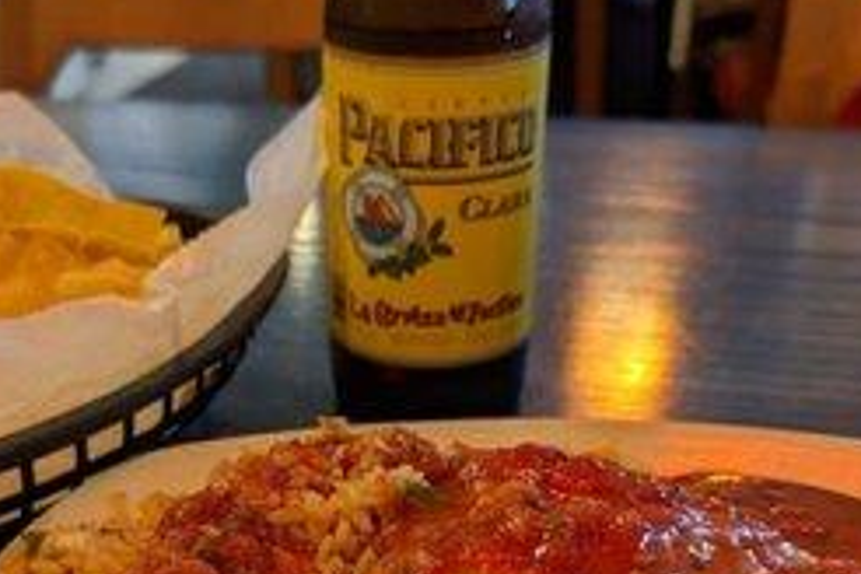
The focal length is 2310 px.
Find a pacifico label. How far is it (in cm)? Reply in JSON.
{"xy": [432, 201], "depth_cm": 62.7}
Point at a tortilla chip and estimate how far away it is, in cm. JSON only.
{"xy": [47, 211], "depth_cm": 68.1}
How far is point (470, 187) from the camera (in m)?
0.63
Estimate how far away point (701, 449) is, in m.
0.64
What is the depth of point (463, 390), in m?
0.66
